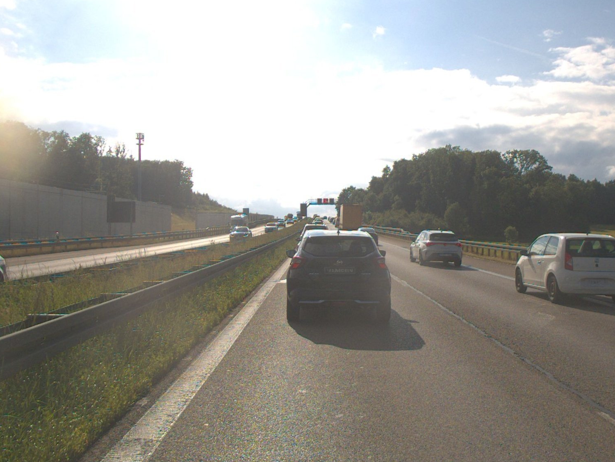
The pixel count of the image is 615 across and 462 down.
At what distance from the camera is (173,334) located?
8.26 metres

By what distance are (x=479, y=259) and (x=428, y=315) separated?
2230cm

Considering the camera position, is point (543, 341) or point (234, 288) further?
point (234, 288)

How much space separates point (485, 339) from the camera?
917cm

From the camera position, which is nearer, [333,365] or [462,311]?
[333,365]

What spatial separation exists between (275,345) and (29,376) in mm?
3845

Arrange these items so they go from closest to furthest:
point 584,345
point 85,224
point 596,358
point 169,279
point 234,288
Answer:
point 596,358 → point 584,345 → point 169,279 → point 234,288 → point 85,224

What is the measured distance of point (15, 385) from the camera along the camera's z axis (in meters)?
5.05

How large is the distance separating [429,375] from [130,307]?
11.7 feet

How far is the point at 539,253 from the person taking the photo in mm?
15761

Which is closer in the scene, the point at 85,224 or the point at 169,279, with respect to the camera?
the point at 169,279

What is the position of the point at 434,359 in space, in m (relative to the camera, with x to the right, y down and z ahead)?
(1.50, 1.45, 7.81)

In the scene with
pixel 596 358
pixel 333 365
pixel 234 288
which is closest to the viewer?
pixel 333 365

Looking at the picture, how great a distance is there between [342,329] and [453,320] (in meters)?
2.14

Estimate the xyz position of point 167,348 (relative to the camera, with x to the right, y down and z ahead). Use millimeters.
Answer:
(-1636, 1316, 7832)

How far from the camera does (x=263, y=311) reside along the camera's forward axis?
1229cm

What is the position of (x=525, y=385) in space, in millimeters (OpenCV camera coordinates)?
(2147, 1454, 6460)

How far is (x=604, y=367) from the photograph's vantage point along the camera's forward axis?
7282 mm

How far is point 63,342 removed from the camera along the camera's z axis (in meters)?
5.75

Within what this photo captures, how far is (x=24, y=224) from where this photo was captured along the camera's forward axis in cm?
5692

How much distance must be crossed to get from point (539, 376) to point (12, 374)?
5025 millimetres

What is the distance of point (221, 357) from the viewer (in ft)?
25.9

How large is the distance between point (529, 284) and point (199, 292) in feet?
27.3
